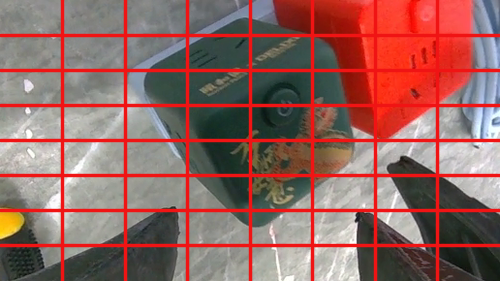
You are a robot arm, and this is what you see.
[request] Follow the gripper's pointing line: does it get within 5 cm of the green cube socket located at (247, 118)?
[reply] yep
